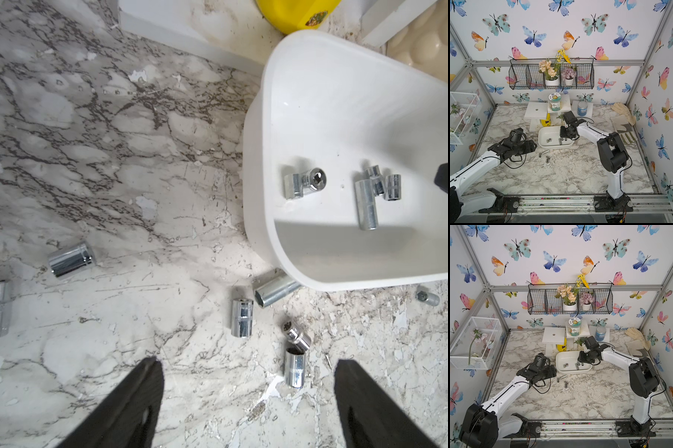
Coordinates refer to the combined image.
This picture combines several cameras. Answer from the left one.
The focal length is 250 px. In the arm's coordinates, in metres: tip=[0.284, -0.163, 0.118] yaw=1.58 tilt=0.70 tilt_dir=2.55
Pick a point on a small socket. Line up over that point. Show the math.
Small socket: at (294, 367)
Spot straight below the gripper: (186, 310)
Error right in the picture: about 0.089 m
Error up in the picture: about -0.049 m
Picture right, in the arm's axes = (cos(yaw), sin(yaw)) = (cos(1.58), sin(1.58)) = (-0.009, 1.000)
Picture up, in the arm's axes = (-sin(yaw), cos(yaw)) = (-1.000, -0.009)
Move = error right * picture right + error up * picture up = 0.089 * (-0.009, 1.000) + (-0.049) * (-1.000, -0.009) = (0.048, 0.089) m
New position = tip + move = (0.284, -0.163) + (0.048, 0.089) = (0.332, -0.074) m
Distance to move = sqrt(0.048^2 + 0.089^2) = 0.101 m
Lined up to begin with (within 0.02 m)? 0.101 >= 0.02, so no
